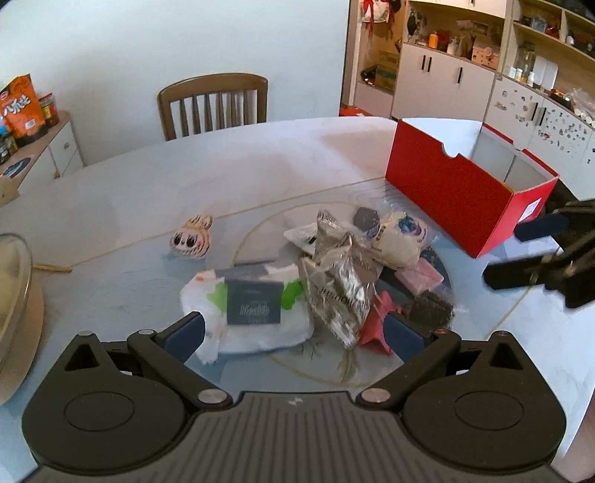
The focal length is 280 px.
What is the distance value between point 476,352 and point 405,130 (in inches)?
14.37

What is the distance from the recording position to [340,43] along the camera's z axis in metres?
1.069

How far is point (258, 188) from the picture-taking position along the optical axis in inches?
15.61

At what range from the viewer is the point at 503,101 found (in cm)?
134.0

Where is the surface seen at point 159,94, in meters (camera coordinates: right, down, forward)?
(-0.535, -0.604, 0.884)

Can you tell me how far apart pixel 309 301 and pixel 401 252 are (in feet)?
0.373

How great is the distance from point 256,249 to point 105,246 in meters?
0.204

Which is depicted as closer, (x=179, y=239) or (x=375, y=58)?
(x=179, y=239)

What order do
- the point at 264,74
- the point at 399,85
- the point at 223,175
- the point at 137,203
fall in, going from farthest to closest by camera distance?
the point at 399,85 > the point at 264,74 > the point at 223,175 > the point at 137,203

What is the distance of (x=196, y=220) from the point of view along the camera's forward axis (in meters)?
0.301

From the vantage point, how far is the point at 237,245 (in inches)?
12.43

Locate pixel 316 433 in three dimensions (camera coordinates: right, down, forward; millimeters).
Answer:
(4, 38, 47)

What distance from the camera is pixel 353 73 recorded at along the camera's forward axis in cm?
263.9

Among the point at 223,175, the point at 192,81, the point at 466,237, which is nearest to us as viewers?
the point at 466,237

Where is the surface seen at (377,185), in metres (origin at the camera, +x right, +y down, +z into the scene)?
(0.130, -0.098, 0.419)

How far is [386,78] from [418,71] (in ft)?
1.480

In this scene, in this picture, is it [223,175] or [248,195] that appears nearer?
[248,195]

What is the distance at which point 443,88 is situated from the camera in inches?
69.89

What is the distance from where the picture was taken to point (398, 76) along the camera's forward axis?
2136 millimetres

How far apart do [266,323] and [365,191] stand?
26.9 centimetres

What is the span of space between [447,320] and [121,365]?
24.7 centimetres

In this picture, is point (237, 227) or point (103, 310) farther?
point (237, 227)

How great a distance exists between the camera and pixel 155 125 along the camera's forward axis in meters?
0.992
